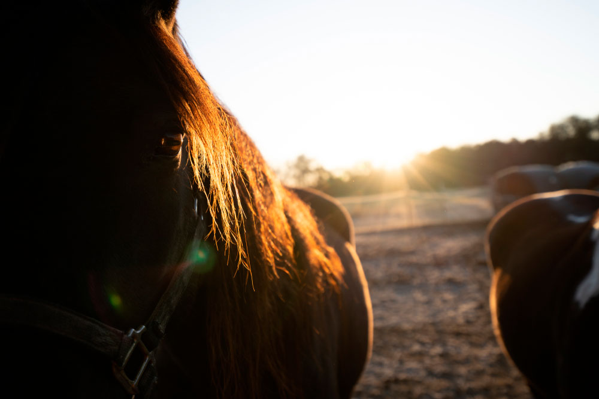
Q: Edge to edge, how wide is the metal buckle @ (144, 364)? (in centimetres)
A: 3.8 cm
Q: How long is the metal buckle @ (144, 364) in actual size? (in centimetres)
A: 6.5 cm
Q: Work out how far the metal buckle @ (144, 364) is from the camera's viewpoint. (in centimetres)
A: 40.7 cm
